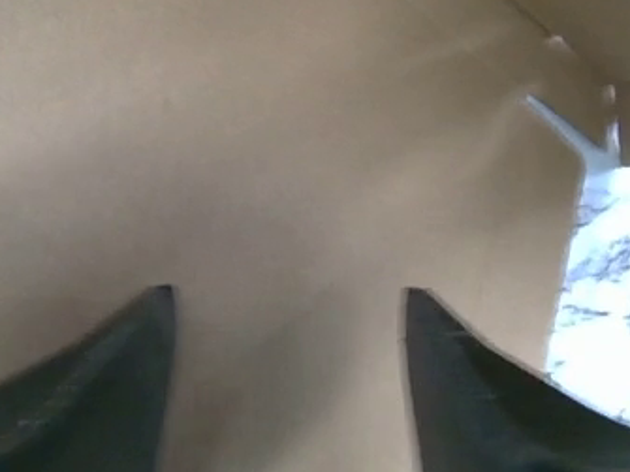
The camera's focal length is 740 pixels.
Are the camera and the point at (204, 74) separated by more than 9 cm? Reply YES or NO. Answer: YES
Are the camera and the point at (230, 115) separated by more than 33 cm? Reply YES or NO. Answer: NO
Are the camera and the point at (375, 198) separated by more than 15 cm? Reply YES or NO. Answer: YES
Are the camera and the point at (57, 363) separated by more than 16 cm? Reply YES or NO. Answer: NO
